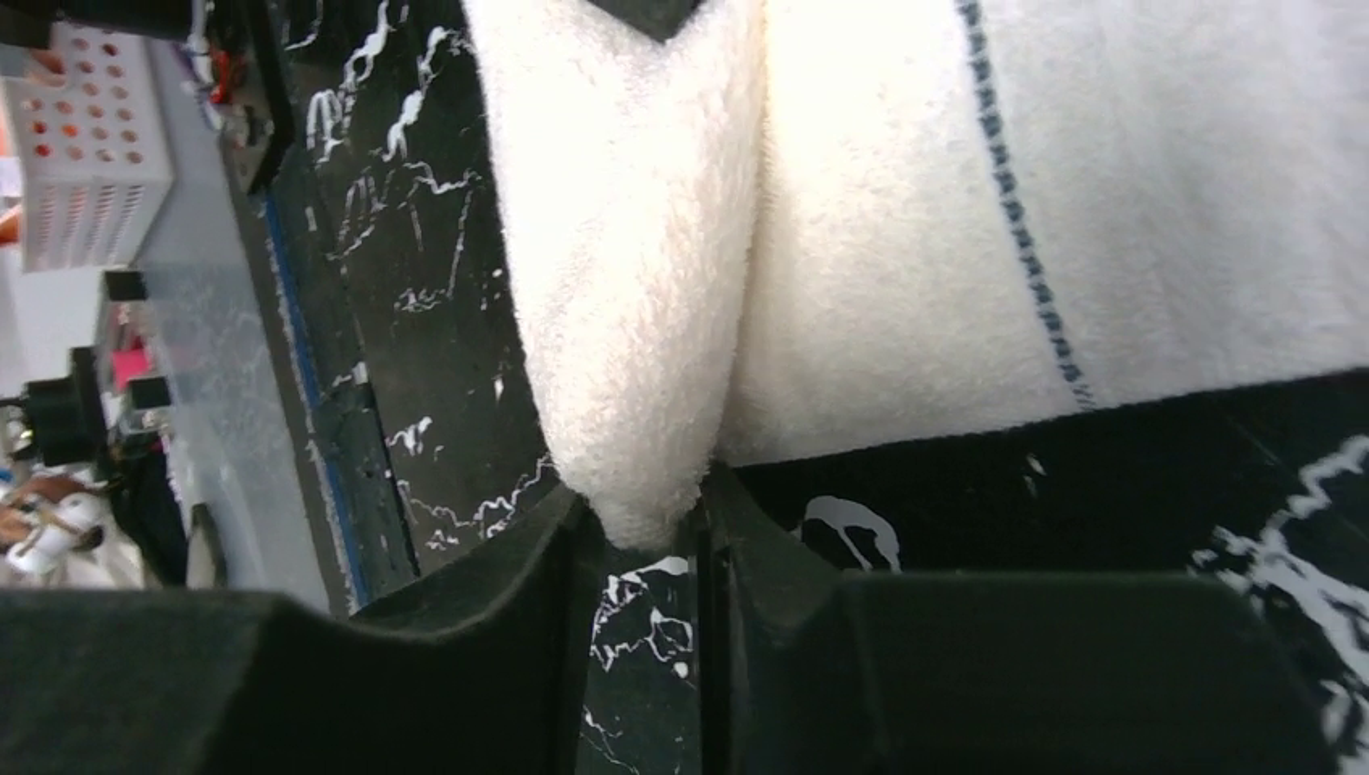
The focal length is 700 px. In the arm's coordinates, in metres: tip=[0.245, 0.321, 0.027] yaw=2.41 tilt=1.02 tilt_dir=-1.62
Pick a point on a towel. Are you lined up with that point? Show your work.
Towel: at (896, 222)
Spot straight below the gripper: (689, 464)
Offset right in the picture ~ 0.058 m
Offset up in the picture ~ 0.049 m
Picture right, in the arm's axes = (cos(yaw), sin(yaw)) = (cos(2.41), sin(2.41)) = (-0.744, 0.668)
Picture up, in the arm's axes = (-sin(yaw), cos(yaw)) = (-0.668, -0.744)
Move = offset right * picture right + offset up * picture up = 0.058 * (-0.744, 0.668) + 0.049 * (-0.668, -0.744) = (-0.076, 0.002) m
New position = tip + move = (0.245, 0.321) + (-0.076, 0.002) = (0.169, 0.323) m
Distance to move = sqrt((-0.076)**2 + 0.002**2) = 0.076 m
Lined up (within 0.02 m)? 0.076 >= 0.02, so no
